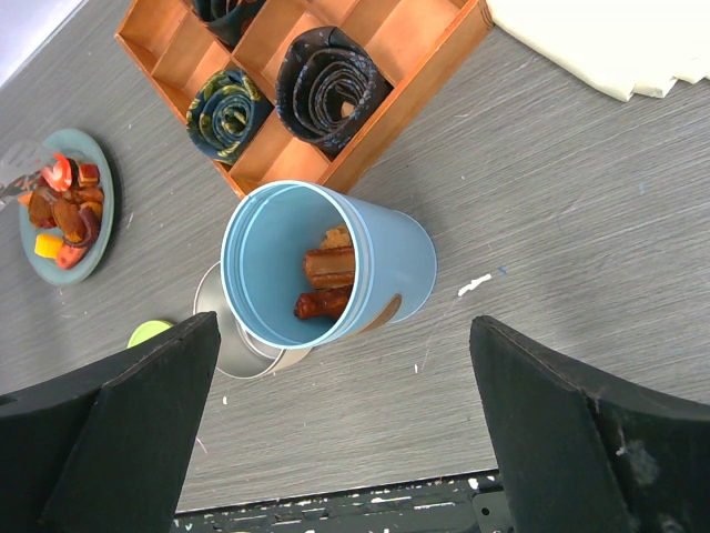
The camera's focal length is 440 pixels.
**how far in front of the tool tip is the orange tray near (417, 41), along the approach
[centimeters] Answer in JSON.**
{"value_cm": 32.2}

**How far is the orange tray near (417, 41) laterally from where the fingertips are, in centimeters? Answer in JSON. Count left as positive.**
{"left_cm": -6.3}

